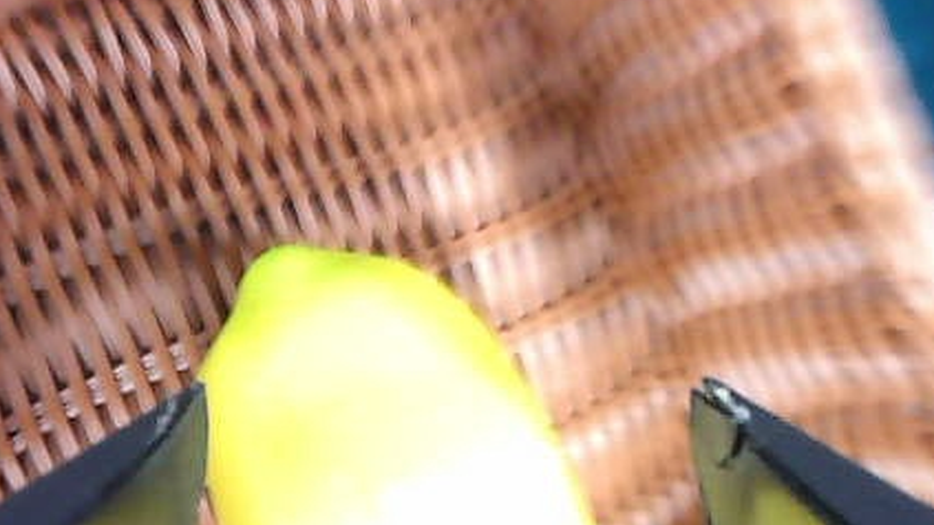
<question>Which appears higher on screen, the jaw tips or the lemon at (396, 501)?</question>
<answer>the jaw tips</answer>
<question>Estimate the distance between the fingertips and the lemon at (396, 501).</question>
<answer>3.6 cm</answer>
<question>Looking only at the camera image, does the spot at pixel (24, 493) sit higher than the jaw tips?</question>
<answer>no</answer>
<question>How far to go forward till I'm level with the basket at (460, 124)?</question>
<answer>8.9 cm</answer>
